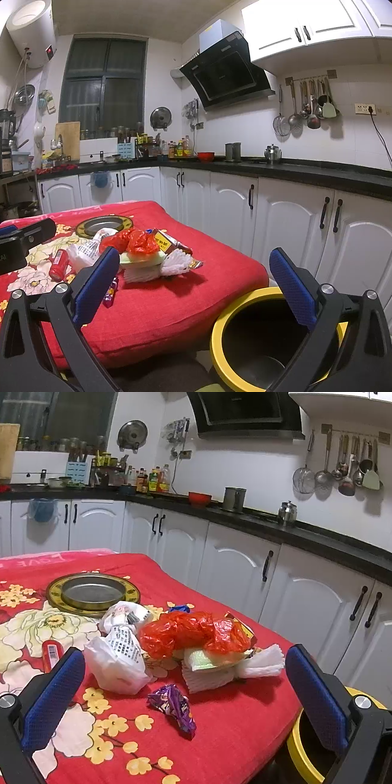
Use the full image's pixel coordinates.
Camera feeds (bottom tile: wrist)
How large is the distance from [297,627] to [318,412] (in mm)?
1200

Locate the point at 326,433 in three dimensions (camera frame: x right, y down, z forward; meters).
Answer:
(0.780, -0.894, 1.083)

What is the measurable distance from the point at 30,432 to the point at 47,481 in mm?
522

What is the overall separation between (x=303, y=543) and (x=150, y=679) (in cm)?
74.2

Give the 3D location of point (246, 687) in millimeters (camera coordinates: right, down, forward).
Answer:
(72, 140, 321)

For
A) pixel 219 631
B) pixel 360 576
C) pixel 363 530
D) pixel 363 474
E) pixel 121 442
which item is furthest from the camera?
pixel 121 442

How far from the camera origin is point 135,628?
0.323 m

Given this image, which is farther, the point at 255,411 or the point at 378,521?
the point at 255,411

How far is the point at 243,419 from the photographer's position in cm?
134.0

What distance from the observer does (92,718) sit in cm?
21.8

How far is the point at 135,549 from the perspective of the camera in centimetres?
163.9

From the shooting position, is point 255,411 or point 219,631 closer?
point 219,631

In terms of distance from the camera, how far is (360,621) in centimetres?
69.6

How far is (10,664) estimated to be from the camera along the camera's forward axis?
0.239 m

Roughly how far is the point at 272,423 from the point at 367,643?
1.316 metres

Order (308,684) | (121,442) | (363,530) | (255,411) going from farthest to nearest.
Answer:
(121,442), (255,411), (363,530), (308,684)

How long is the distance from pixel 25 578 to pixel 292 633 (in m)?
0.902

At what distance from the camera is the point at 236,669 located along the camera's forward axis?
315 mm

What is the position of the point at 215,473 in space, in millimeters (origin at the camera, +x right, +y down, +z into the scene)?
(159, -871, 1727)

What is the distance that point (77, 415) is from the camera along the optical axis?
1.589m

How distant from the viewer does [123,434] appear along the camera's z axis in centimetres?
186.3

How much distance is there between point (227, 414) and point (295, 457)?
0.580m

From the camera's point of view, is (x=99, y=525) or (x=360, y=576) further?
(x=99, y=525)
